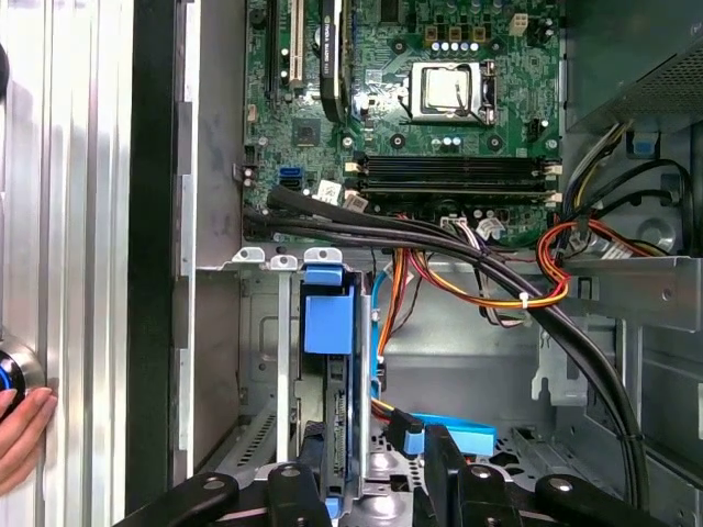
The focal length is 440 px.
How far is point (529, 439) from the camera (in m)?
0.336
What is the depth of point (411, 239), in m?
0.272
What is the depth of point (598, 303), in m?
0.279
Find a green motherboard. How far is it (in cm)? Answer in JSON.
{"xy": [393, 37], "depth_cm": 34.1}
